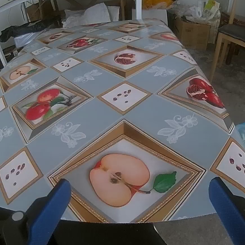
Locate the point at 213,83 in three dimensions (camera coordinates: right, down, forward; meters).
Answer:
(0.643, -0.293, 1.089)

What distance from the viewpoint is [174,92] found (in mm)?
279

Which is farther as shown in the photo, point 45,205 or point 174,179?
point 174,179

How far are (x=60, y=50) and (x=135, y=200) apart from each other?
0.478 m

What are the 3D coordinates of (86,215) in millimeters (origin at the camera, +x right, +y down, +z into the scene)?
(-40, 96, 160)

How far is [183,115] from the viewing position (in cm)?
24.1

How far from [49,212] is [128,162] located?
132mm

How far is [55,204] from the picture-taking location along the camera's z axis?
3.43 inches

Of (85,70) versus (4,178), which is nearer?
(4,178)

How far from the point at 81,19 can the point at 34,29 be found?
0.415 metres

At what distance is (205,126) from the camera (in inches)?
8.62

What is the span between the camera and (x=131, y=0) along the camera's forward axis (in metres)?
1.462

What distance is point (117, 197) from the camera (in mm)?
173

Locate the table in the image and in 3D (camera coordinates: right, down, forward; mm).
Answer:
(72, 93), at (-93, -53, 307)

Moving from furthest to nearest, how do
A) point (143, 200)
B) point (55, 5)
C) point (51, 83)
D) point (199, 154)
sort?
point (55, 5) → point (51, 83) → point (199, 154) → point (143, 200)

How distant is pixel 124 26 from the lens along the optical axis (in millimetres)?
604

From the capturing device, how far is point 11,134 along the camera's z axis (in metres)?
0.253

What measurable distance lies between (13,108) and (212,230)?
727mm
